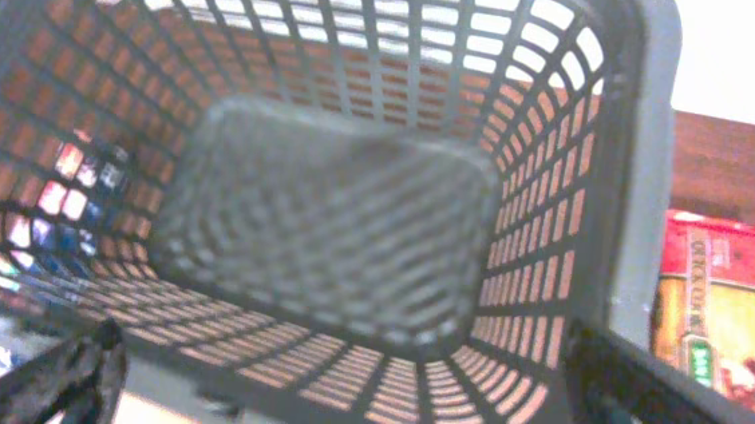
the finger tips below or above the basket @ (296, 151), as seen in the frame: below
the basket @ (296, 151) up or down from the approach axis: down
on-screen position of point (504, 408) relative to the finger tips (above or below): below
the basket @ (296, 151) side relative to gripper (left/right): left
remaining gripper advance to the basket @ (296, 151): 0.398 m
